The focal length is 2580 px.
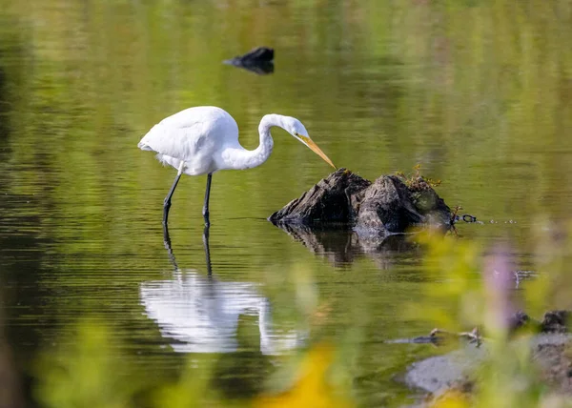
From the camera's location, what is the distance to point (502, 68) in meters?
45.5

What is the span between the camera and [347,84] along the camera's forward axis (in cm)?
4012

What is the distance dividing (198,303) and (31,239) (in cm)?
405

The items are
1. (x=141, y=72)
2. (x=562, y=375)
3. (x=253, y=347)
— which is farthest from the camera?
(x=141, y=72)

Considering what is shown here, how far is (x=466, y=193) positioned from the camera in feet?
75.3

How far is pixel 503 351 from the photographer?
23.1 ft

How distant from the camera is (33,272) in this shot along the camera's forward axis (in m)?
16.5

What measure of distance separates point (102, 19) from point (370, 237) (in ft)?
138

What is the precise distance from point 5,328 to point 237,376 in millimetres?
2243

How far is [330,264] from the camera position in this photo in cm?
1734

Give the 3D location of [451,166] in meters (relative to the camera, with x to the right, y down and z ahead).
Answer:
(1.66, -0.38, 25.91)

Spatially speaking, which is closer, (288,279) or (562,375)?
(562,375)

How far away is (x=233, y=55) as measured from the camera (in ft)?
160

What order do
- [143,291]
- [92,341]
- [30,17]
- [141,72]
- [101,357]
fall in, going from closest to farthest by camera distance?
1. [92,341]
2. [101,357]
3. [143,291]
4. [141,72]
5. [30,17]

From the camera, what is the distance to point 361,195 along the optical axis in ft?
67.1

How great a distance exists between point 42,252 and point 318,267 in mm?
2003

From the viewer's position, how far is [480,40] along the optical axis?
5347 centimetres

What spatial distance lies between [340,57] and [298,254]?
1166 inches

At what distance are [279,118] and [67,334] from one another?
657 cm

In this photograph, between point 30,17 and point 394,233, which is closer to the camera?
point 394,233

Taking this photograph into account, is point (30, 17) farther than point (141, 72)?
Yes

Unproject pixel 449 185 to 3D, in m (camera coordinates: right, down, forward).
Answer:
(1.51, -0.17, 23.77)

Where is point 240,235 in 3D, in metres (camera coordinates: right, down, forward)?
(-0.34, 0.24, 19.37)
